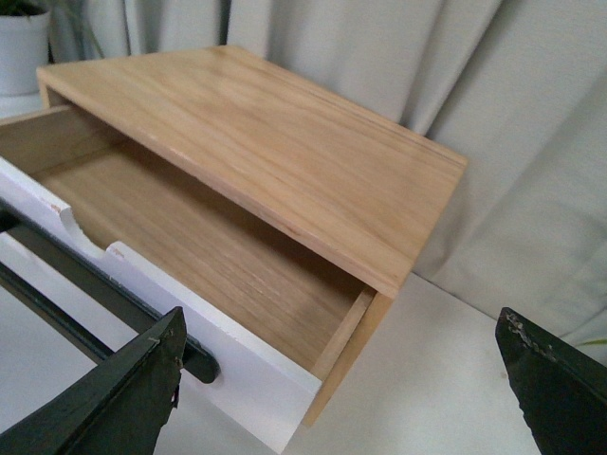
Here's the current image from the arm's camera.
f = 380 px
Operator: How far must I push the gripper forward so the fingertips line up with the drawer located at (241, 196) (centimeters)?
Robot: Approx. 16.5 centimeters.
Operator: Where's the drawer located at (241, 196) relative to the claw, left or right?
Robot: I'm going with left.
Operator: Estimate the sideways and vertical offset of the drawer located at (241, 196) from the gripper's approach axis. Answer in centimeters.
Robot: You'd move 5.2 centimeters to the left and 4.1 centimeters down.
